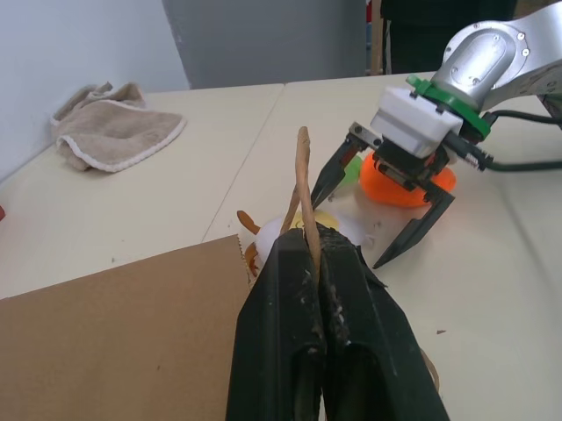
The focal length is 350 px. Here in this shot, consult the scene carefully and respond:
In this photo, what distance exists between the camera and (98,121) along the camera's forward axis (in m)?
0.63

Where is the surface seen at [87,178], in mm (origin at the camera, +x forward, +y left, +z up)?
(515, 290, 48)

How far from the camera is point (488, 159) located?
0.22m

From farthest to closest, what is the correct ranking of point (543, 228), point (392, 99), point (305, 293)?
point (543, 228) → point (392, 99) → point (305, 293)

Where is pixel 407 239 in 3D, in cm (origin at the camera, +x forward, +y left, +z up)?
(26.5, -9.6, -2.2)

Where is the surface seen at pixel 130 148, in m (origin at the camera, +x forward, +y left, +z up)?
(0.560, 0.245, 0.101)

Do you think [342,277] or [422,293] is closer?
[342,277]

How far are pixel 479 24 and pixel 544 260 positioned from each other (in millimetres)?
197

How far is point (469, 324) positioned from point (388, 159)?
0.14m

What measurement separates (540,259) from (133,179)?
0.48m

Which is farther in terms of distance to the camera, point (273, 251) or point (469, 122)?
point (469, 122)

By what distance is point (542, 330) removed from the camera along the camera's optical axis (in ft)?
0.80

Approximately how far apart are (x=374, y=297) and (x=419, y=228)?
21.8 cm

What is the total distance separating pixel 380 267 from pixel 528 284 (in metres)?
0.11

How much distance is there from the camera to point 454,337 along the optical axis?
0.818ft

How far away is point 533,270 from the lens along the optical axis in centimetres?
28.2

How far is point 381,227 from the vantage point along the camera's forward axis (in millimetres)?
333

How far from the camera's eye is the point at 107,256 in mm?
381

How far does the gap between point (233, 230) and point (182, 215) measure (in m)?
0.08

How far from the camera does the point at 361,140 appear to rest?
10.98 inches

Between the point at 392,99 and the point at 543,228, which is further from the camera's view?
the point at 543,228

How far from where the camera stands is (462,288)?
0.914ft

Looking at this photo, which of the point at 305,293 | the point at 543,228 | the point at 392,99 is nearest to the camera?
the point at 305,293
